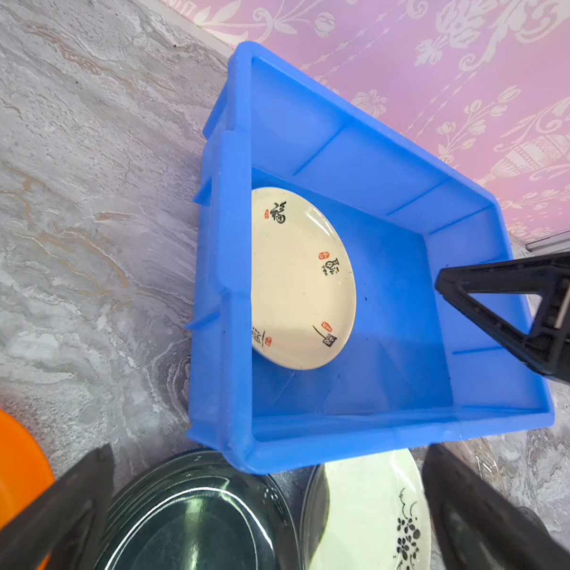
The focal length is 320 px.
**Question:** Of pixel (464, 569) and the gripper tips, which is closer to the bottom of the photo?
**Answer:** pixel (464, 569)

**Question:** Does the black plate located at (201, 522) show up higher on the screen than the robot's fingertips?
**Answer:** no

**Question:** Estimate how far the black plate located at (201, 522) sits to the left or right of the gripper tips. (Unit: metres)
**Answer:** 0.042 m left

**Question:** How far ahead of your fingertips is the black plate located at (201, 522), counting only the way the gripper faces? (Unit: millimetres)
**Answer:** 53 mm

